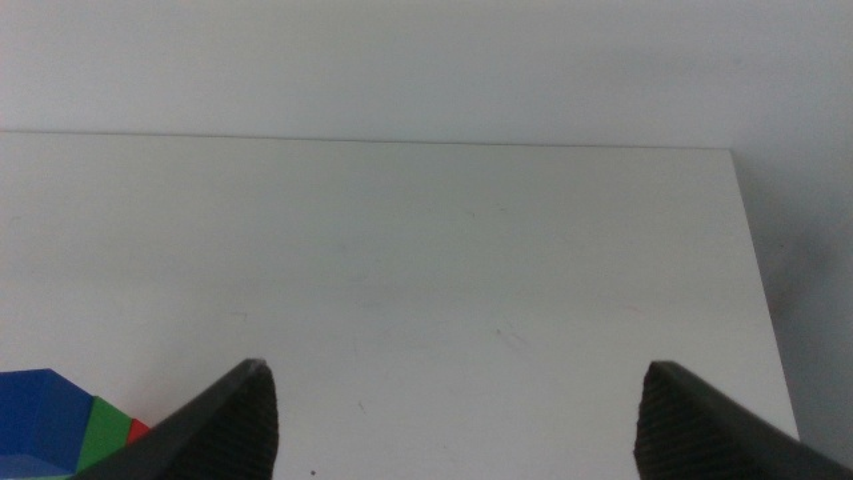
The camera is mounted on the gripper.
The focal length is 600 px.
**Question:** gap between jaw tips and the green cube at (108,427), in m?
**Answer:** 0.391 m

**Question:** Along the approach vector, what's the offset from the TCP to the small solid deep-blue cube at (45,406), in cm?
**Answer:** 21.5 cm

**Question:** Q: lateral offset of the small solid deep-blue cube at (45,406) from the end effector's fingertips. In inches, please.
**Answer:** left by 9.6 in

